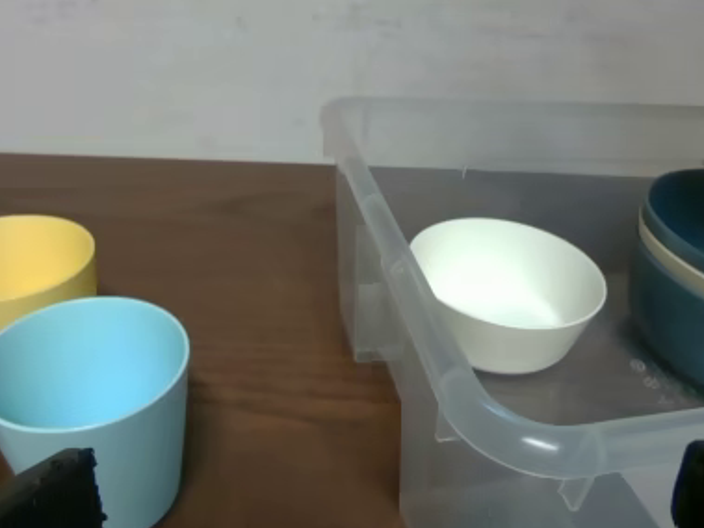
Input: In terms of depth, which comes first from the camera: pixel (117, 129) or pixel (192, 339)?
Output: Pretty sure it's pixel (192, 339).
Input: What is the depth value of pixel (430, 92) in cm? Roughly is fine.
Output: I'd estimate 58 centimeters.
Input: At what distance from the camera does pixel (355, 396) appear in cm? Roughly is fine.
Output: Estimated at 34 centimeters.
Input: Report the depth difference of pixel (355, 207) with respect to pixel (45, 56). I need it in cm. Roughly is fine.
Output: Roughly -28 centimeters.
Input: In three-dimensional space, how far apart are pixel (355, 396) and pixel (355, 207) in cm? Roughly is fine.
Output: About 13 centimeters apart.
